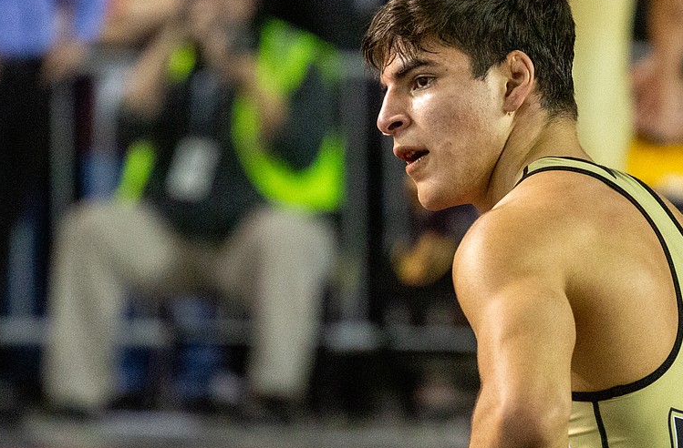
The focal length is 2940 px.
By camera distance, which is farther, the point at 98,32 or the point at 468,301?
the point at 98,32

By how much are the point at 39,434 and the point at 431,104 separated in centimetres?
826

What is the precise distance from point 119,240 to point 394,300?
135 centimetres

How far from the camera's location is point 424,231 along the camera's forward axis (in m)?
12.9

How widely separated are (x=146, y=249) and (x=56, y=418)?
0.87 metres

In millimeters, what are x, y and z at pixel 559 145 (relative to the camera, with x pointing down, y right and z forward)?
(-103, 284, 3834)

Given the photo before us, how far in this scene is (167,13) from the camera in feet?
44.8

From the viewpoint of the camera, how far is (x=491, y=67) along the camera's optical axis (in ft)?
12.2

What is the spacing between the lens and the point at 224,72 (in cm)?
1300

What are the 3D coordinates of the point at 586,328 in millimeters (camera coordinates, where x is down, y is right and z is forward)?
(122, 287, 3430)

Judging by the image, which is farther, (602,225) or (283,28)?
(283,28)

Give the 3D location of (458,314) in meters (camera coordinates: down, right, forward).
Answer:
(0.41, 0.52, 13.18)

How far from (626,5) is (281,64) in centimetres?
469

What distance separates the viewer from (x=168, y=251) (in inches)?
509

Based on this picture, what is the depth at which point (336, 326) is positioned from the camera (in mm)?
13656

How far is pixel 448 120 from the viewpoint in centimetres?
377

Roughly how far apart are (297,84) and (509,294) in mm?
9782

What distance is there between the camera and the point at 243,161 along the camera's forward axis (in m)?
13.0

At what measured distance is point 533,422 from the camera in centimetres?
314

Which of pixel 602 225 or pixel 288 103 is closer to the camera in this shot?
pixel 602 225

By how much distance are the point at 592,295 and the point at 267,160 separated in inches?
378
